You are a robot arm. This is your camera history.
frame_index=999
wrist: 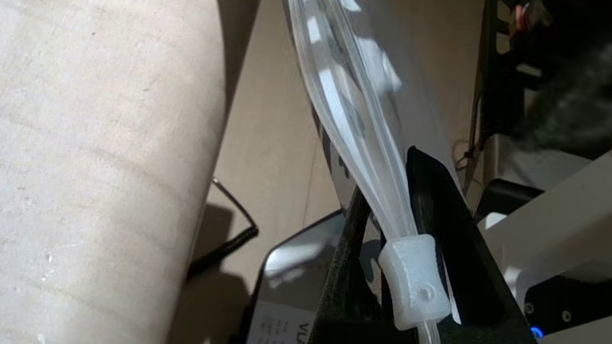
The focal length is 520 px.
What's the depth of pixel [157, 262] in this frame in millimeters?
218
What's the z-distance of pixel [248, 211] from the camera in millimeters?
1051
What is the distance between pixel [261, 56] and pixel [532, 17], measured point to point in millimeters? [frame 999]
776
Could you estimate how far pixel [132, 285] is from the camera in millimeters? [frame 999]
210
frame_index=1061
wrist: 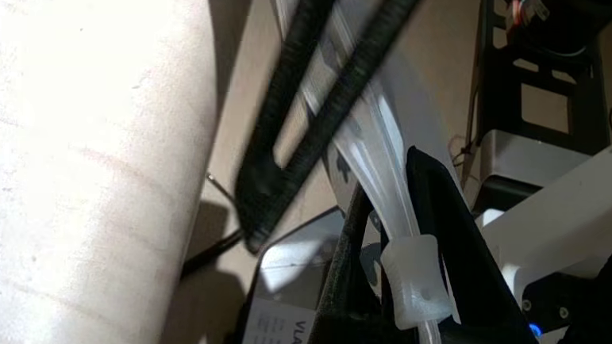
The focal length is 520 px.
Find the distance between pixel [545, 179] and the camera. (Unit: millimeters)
479
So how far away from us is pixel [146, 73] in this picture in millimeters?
233
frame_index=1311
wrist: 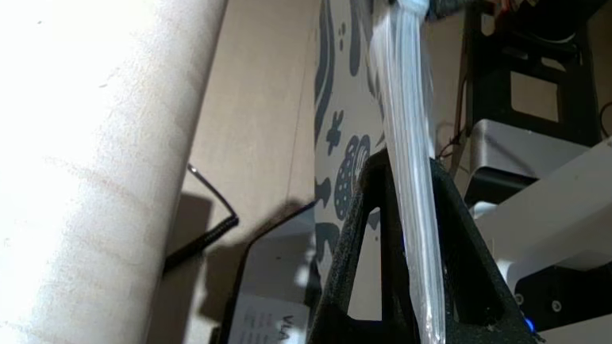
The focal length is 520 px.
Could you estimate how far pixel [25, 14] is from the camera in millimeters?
211
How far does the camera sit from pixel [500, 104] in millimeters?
497
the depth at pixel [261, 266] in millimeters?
752
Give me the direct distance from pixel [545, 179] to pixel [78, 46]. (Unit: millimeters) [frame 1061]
416
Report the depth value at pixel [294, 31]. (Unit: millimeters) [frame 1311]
1247
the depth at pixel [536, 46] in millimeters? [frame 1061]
541
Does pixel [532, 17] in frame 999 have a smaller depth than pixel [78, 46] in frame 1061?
No.
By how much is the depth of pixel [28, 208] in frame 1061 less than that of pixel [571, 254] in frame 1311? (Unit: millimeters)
142
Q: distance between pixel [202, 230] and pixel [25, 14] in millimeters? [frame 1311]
807
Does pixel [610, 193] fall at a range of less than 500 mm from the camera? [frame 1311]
Yes.
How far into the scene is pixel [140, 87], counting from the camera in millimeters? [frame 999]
234
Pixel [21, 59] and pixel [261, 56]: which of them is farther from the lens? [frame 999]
pixel [261, 56]
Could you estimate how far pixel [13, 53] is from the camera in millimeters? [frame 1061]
221
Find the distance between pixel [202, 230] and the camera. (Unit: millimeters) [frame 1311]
995
